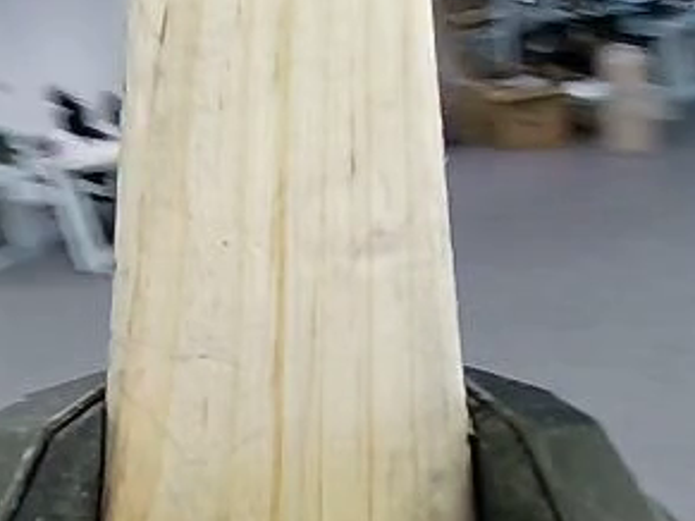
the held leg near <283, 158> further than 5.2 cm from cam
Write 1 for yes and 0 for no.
1
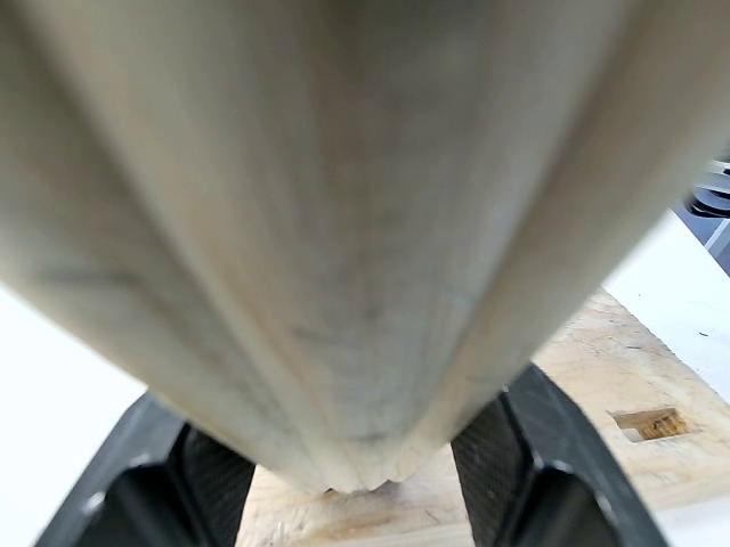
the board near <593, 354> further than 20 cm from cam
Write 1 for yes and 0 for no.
0
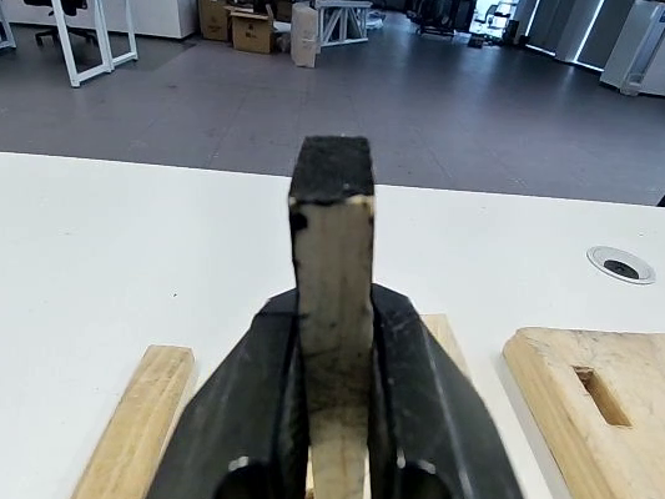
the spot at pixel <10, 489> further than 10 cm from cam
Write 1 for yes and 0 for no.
1
